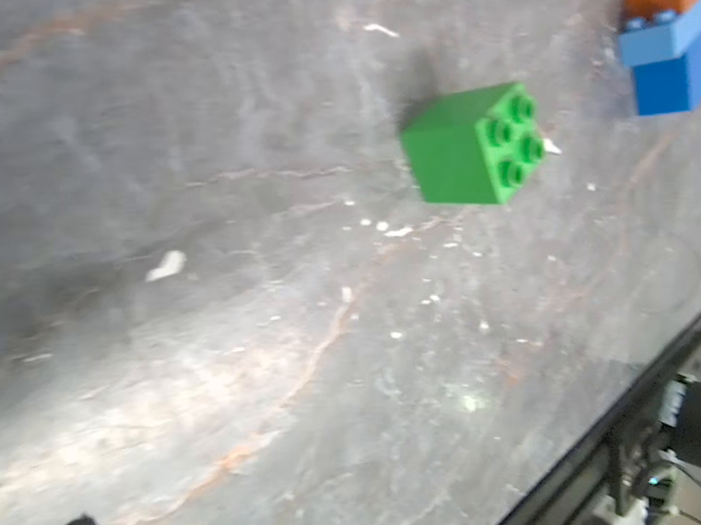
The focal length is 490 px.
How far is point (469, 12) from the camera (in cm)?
21.9
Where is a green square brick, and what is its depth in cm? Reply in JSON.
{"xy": [475, 147], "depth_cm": 17.7}
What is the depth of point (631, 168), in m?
0.342
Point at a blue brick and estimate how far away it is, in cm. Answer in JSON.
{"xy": [669, 83], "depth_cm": 31.4}
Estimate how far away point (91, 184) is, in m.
0.131
